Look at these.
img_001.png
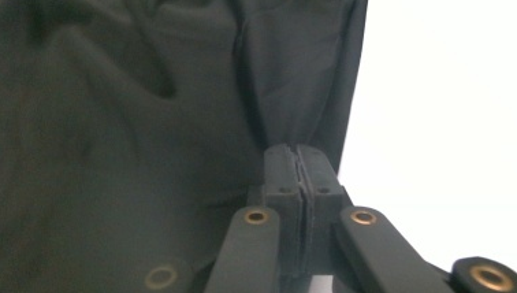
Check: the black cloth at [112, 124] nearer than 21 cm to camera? Yep
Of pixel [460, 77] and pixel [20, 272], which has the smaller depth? Pixel [20, 272]
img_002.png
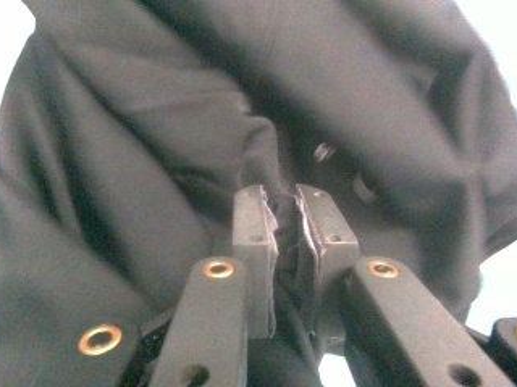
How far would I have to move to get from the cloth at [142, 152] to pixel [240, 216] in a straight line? 4.9 cm
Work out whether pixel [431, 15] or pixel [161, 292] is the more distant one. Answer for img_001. Pixel [431, 15]
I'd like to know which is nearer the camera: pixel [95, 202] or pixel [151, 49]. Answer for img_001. Pixel [95, 202]
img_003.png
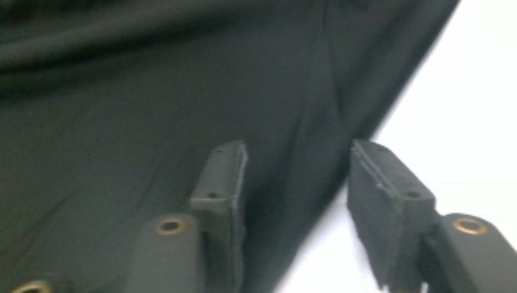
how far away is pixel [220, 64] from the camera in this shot 14.9 cm
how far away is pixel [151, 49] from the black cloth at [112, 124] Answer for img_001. 5.3 cm
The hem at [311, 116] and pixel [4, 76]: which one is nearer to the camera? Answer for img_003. The hem at [311, 116]
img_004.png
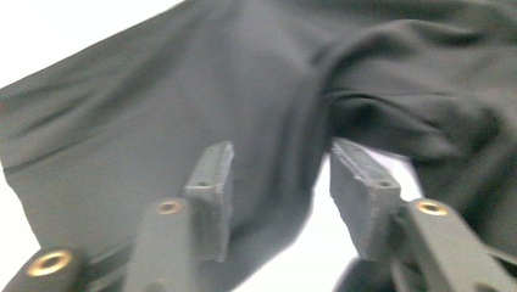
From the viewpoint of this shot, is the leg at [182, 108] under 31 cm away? Yep
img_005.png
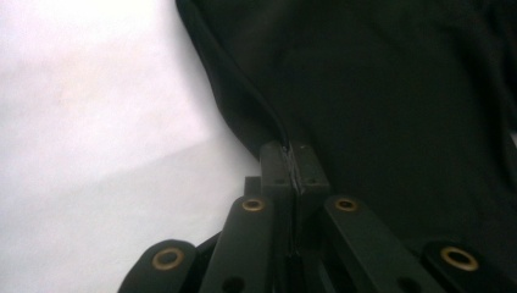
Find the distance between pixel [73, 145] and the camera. 11.1 cm
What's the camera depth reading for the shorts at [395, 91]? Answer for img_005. 16.8 cm
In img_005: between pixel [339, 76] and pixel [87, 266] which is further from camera Pixel [339, 76]
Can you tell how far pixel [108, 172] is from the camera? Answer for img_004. 14.9 cm
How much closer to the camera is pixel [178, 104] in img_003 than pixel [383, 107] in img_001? 3.0 cm
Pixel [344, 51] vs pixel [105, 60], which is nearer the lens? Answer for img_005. Pixel [105, 60]
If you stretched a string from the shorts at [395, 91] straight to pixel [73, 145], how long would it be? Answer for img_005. 17.8 cm
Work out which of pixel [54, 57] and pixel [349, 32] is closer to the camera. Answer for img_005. Pixel [54, 57]
